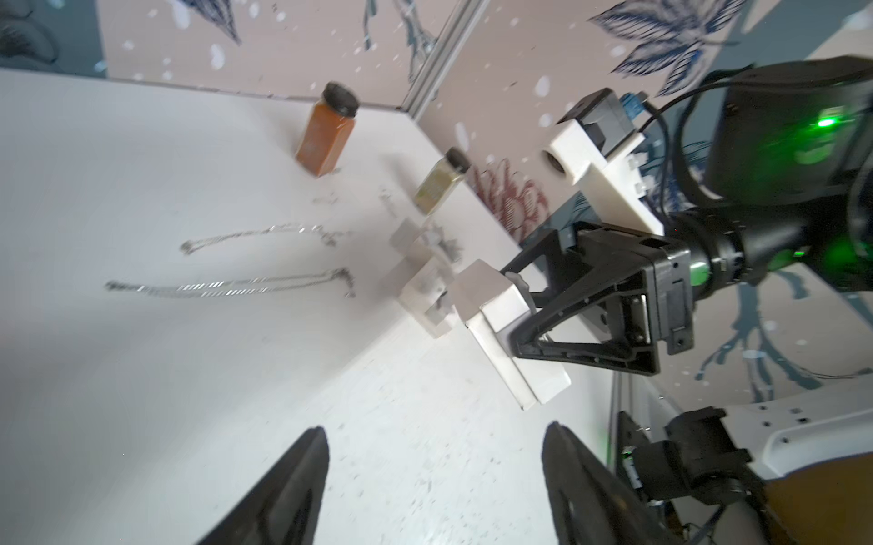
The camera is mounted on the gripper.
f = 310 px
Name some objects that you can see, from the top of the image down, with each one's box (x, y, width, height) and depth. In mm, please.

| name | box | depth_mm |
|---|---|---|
| orange spice jar | [296, 82, 63, 95] | 369 |
| silver chain necklace | [180, 222, 171, 33] | 372 |
| silver chain necklace | [105, 268, 251, 30] | 257 |

